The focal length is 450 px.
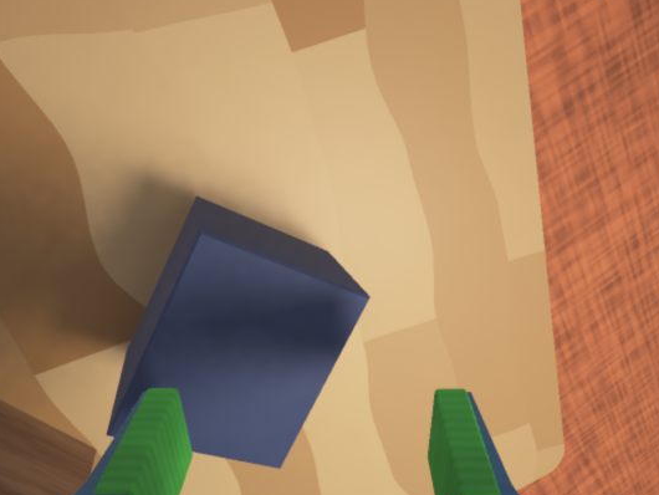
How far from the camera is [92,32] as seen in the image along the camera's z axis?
6.14 inches

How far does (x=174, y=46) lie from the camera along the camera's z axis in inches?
6.46

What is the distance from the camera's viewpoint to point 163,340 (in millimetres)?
140

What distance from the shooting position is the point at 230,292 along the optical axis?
14.1cm

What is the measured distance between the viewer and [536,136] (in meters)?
0.220

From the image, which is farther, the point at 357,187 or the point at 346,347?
the point at 346,347

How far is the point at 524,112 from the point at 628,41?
0.213ft

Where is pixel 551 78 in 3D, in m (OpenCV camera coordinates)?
(0.105, -0.080, 0.212)

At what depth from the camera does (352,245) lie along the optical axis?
208 mm

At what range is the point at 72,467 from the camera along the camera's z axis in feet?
0.607

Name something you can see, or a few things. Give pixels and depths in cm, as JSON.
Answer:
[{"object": "block", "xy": [4, 473], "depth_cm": 16.1}, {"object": "box", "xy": [240, 335], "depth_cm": 14.7}]

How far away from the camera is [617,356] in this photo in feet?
0.935

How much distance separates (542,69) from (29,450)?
27.0 centimetres

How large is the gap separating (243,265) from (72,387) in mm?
109

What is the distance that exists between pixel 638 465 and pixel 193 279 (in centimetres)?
35.8

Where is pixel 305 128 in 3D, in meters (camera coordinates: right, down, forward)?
(-0.010, -0.049, 0.186)
